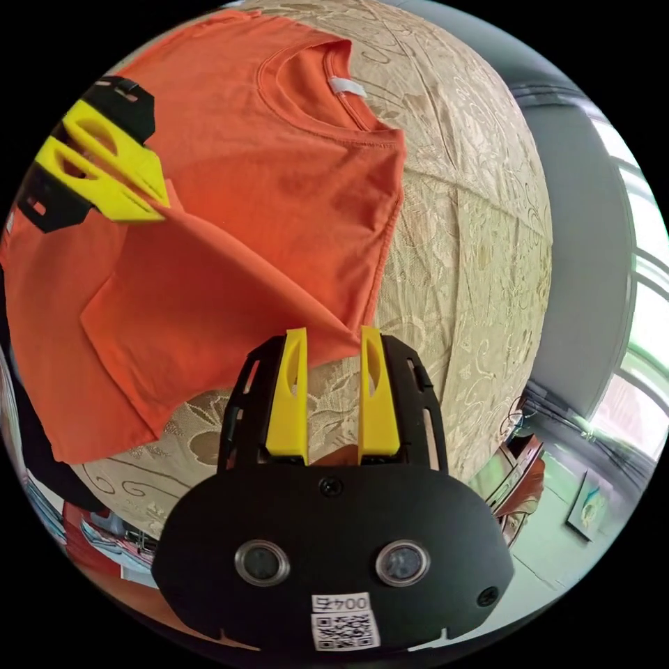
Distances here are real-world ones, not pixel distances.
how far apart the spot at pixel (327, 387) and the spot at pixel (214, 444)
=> ~0.211 meters
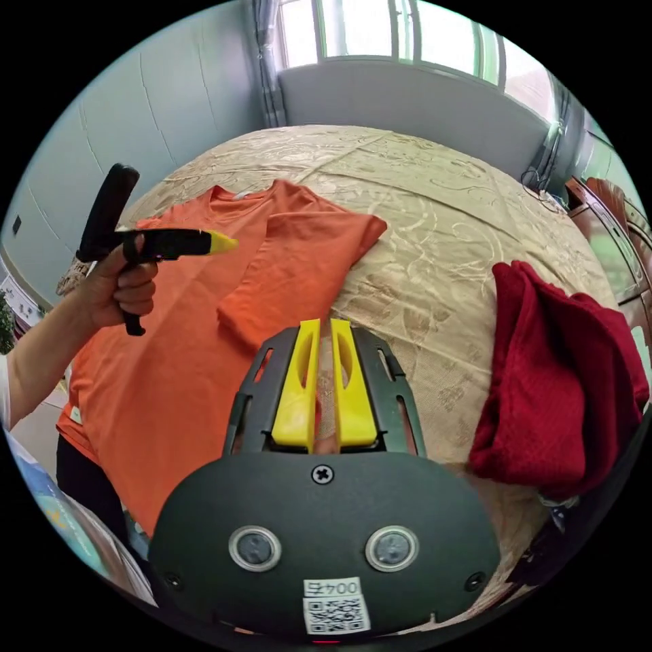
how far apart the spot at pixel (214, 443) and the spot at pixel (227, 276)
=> ~0.267 meters
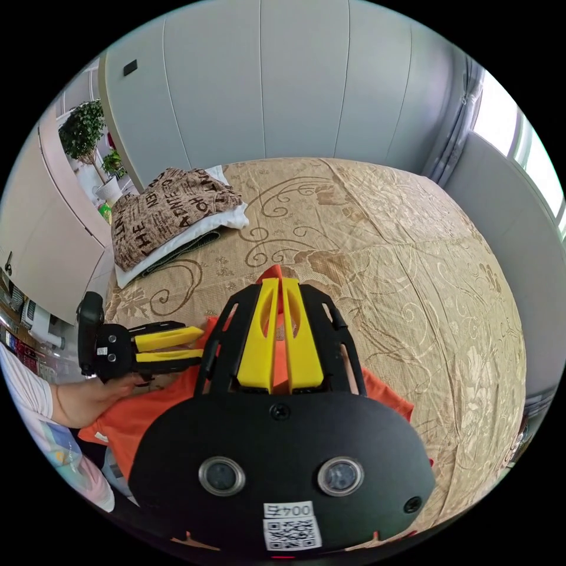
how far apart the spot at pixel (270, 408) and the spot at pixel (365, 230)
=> ~0.522 meters
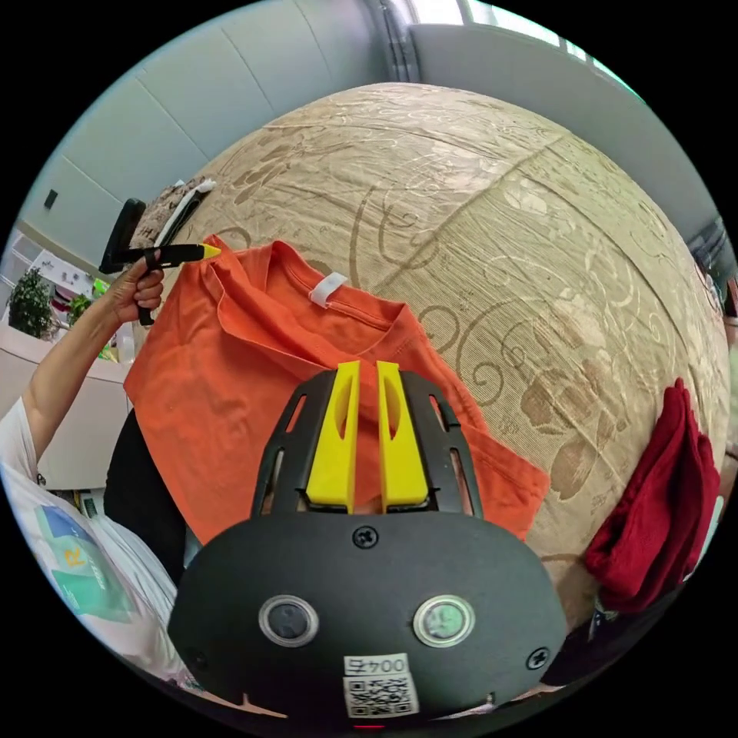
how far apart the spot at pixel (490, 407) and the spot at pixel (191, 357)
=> ~0.475 meters
